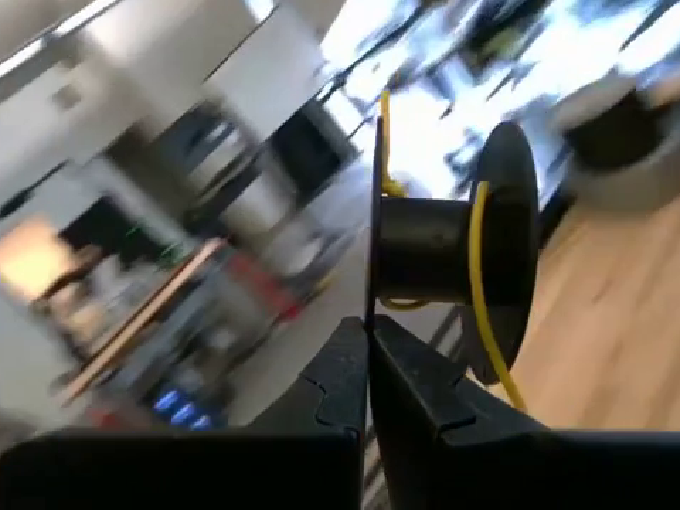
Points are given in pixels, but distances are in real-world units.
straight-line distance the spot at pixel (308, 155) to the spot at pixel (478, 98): 136 centimetres.
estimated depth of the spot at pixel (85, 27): 339 centimetres.
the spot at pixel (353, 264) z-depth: 333 centimetres.
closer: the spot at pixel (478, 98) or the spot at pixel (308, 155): The spot at pixel (478, 98).
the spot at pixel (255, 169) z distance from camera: 364 centimetres.
